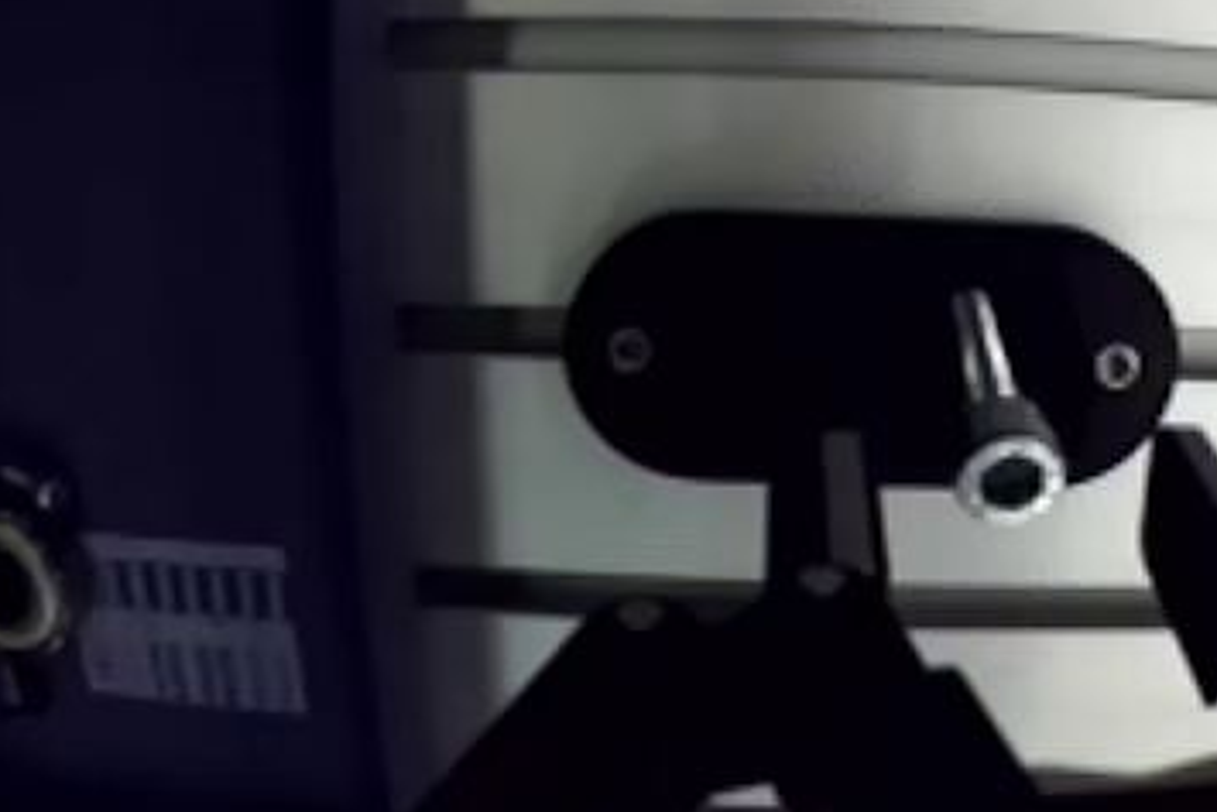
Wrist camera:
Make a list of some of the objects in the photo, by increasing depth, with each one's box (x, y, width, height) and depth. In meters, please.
1. silver metal bolt: [953, 288, 113, 236], 0.184 m
2. black oval plate: [562, 212, 617, 275], 0.217 m
3. silver metal bolt: [1094, 343, 51, 51], 0.222 m

